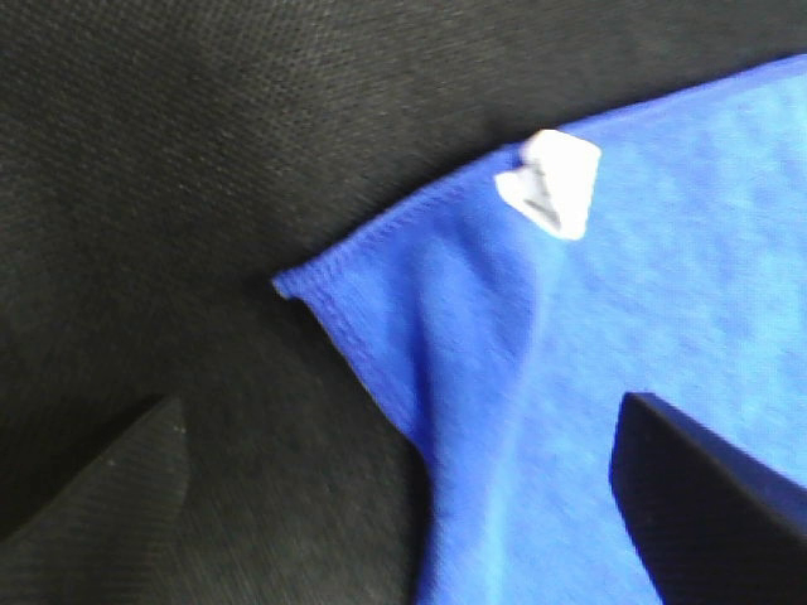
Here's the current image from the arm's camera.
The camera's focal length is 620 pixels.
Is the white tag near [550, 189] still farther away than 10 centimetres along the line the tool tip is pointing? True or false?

false

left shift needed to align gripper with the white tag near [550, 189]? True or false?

false

